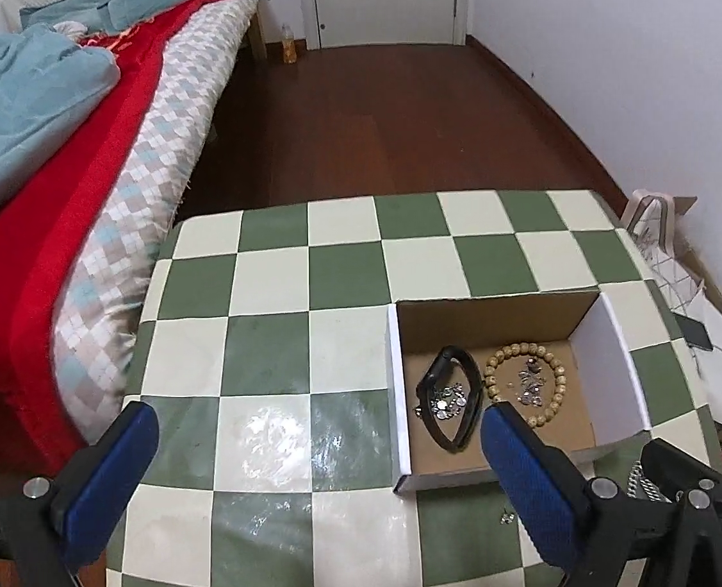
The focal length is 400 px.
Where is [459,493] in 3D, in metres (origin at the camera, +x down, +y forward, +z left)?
(0.147, 0.260, -0.076)

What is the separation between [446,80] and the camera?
65.22 inches

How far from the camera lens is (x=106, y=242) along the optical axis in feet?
1.28

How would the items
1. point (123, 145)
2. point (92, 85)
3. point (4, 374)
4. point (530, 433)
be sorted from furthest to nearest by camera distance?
point (92, 85)
point (123, 145)
point (4, 374)
point (530, 433)

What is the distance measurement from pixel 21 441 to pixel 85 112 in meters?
0.57

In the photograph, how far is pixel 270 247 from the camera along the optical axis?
1.325 feet

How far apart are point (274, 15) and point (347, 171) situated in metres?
1.30

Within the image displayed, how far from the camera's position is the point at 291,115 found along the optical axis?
1.45m

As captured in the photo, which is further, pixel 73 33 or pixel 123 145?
pixel 73 33

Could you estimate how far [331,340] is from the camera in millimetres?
339

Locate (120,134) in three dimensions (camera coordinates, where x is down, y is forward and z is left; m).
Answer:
(-0.259, 0.510, 0.382)

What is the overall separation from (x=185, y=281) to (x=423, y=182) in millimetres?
938

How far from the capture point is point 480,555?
0.755 ft

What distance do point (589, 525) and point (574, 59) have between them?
157.2 centimetres

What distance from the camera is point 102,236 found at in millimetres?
393

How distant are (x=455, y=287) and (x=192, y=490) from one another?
0.29 meters

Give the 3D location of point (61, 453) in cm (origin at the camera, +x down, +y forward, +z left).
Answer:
(20.1, 34.8, 35.9)

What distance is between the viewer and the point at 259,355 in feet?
1.08

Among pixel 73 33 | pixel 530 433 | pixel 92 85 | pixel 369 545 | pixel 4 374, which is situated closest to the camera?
pixel 530 433

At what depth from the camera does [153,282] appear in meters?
0.38

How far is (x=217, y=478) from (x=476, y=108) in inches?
64.54

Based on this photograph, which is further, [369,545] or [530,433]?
[369,545]

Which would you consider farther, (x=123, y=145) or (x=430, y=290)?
(x=123, y=145)
